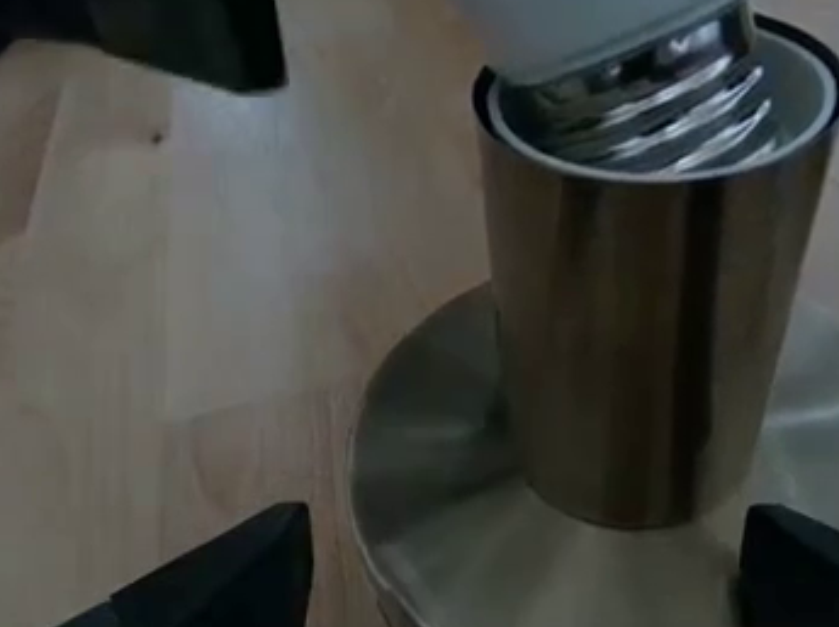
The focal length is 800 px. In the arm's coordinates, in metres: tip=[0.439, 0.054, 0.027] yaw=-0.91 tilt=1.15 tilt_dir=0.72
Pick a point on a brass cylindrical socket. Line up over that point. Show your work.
Brass cylindrical socket: at (652, 304)
Spot straight below the gripper: (545, 610)
Error right in the image ≈ 0.017 m
Error up in the image ≈ 0.015 m
Image right, in the arm's axes = (cos(yaw), sin(yaw)) = (cos(-0.91), sin(-0.91)) = (0.614, -0.790)
Image up, in the arm's axes = (-sin(yaw), cos(yaw)) = (0.790, 0.614)
Move = error right · image right + error up · image up = 0.017 · (0.614, -0.790) + 0.015 · (0.790, 0.614) = (0.022, -0.004) m
Target = tip + move = (0.439, 0.054) + (0.022, -0.004) = (0.461, 0.050) m
Distance to move = √(0.022² + (-0.004)²) = 0.022 m
Lined up before the move (within 0.02 m)? 0.022 ≥ 0.02, so no
